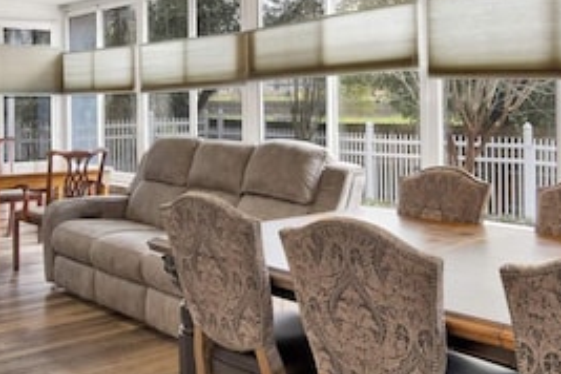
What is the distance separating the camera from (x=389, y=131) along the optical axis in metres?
4.82

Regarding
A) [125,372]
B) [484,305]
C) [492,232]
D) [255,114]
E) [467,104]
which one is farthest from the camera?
[255,114]

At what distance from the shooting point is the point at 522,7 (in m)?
3.70

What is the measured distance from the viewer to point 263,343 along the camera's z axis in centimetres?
239

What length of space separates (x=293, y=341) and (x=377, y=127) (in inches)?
103

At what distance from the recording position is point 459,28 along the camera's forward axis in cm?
404

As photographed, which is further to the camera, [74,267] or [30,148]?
[30,148]

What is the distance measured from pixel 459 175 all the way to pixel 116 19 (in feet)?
16.5

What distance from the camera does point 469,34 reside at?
3.99 m

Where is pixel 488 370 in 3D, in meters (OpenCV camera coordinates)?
(0.65, 0.57, 2.28)

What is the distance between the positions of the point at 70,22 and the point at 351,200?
193 inches

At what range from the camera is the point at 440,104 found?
439 cm

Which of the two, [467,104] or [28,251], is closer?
[467,104]

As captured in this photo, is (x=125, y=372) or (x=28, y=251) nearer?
(x=125, y=372)

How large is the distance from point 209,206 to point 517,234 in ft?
4.18

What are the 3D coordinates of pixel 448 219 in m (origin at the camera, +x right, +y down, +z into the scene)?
(0.75, 0.14, 3.17)

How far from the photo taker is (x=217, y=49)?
5.88 m

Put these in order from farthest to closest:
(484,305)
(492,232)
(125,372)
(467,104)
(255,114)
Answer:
(255,114), (467,104), (125,372), (492,232), (484,305)

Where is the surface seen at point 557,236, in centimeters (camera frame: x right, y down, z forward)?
(109, 19, 279)

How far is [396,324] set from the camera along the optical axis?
189 cm

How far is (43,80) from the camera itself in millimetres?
7613

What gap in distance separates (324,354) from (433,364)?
0.39 metres

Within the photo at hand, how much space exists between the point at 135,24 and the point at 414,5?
11.4 feet
